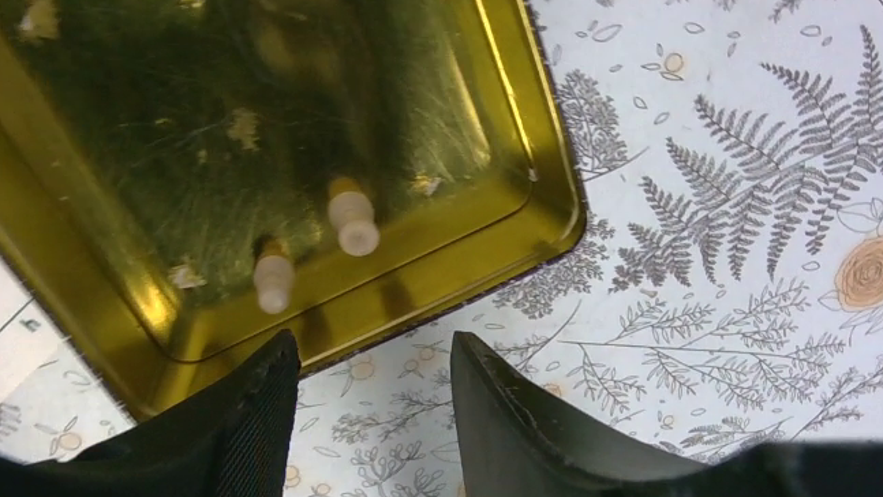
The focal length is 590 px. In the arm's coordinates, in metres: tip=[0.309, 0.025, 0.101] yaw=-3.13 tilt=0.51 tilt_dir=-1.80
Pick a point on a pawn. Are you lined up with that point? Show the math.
Pawn: at (351, 208)
Spot straight below the gripper: (354, 259)
Gap right in the picture ≈ 0.001 m
Gap up in the picture ≈ 0.013 m
Picture right, in the arm's axes = (cos(yaw), sin(yaw)) = (cos(-3.13), sin(-3.13)) = (-1.000, -0.012)
Picture up, in the arm's axes = (-sin(yaw), cos(yaw)) = (0.012, -1.000)
Move = gap right × picture right + gap up × picture up = 0.001 × (-1.000, -0.012) + 0.013 × (0.012, -1.000) = (-0.001, -0.013) m
New position = tip + move = (0.309, 0.025) + (-0.001, -0.013) = (0.308, 0.012) m
Distance to move = √((-0.001)² + (-0.013)²) = 0.013 m
Lined up (within 0.02 m)? 0.013 < 0.02, so yes
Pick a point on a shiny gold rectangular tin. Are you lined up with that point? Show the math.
Shiny gold rectangular tin: at (138, 88)
Spot straight below the gripper: (354, 259)
Gap right in the picture ≈ -0.071 m
Gap up in the picture ≈ 0.057 m
Picture right, in the arm's axes = (cos(yaw), sin(yaw)) = (cos(-3.13), sin(-3.13)) = (-1.000, -0.012)
Picture up, in the arm's axes = (-sin(yaw), cos(yaw)) = (0.012, -1.000)
Move = gap right × picture right + gap up × picture up = -0.071 × (-1.000, -0.012) + 0.057 × (0.012, -1.000) = (0.072, -0.056) m
New position = tip + move = (0.309, 0.025) + (0.072, -0.056) = (0.381, -0.031) m
Distance to move = √(0.072² + (-0.056)²) = 0.091 m
Lined up (within 0.02 m)? 0.091 ≥ 0.02, so no
